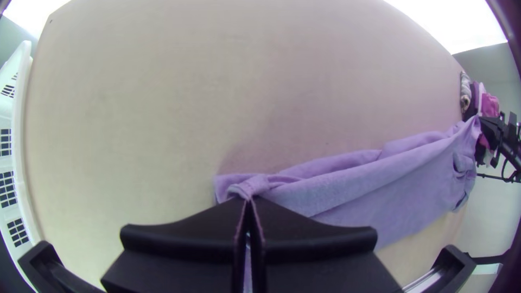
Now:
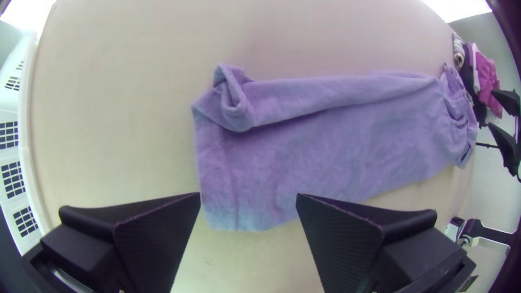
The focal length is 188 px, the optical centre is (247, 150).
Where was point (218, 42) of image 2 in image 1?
[233, 111]
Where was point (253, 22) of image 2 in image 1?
[274, 86]
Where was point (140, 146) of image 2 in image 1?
[147, 215]
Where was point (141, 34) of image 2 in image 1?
[143, 87]
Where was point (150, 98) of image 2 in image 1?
[155, 169]
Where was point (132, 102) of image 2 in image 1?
[135, 170]
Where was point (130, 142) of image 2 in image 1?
[136, 211]
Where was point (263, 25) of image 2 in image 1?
[285, 91]
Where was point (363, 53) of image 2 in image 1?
[381, 120]
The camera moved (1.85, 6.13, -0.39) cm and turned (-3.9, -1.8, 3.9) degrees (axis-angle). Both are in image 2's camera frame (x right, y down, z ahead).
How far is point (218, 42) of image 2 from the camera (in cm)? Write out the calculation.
In image 1: (233, 111)
Lens distortion: too large to triangulate
Depth ≈ 15.8 cm
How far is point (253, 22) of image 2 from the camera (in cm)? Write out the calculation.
In image 1: (274, 86)
Lens distortion: too large to triangulate
Depth ≈ 15.9 cm
